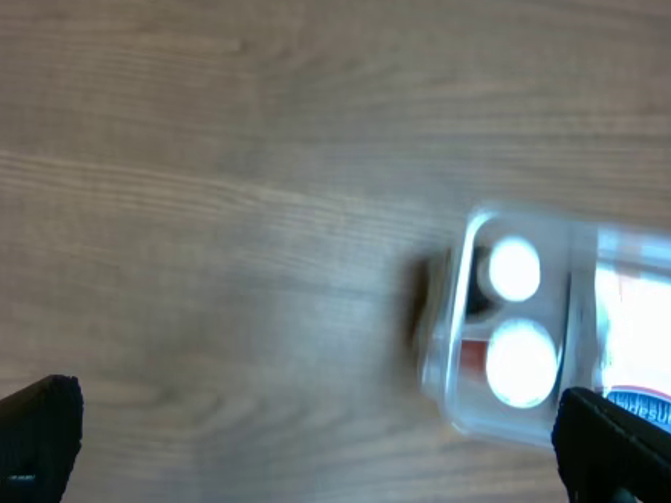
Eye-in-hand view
Q1. With 10 centimeters more along my pointing direction, would I still be short of the container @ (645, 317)?
A: No
B: Yes
A1. B

Q2. In image terms, is the container left of the end effector?
A: Yes
B: No
A2. B

